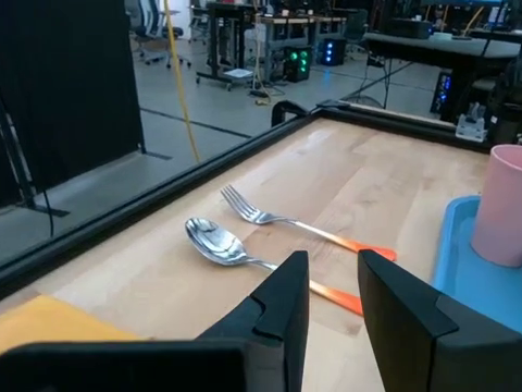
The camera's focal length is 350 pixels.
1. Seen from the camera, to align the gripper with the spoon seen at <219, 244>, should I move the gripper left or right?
Left.
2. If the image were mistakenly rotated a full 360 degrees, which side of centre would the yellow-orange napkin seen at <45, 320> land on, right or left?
Left.
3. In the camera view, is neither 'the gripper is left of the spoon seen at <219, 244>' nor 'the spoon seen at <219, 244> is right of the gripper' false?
No.
